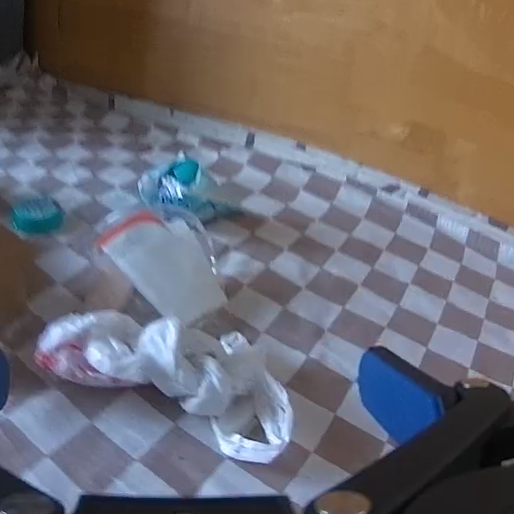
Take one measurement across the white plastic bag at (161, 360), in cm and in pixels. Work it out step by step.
True span: about 15.2 cm
Edges: (67, 316), (292, 423)
Span in the image = sqrt((292 - 67)^2 + (423 - 316)^2) = 249 px
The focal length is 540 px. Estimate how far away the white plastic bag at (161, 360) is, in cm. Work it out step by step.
Depth = focal length * true span / span in the image = 540 * 15.2 / 249 = 33.0 cm
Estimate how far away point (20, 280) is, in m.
0.388
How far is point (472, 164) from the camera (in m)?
0.536
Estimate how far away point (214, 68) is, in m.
0.704
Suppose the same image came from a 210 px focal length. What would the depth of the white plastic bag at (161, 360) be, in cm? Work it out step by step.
Depth = focal length * true span / span in the image = 210 * 15.2 / 249 = 12.8 cm
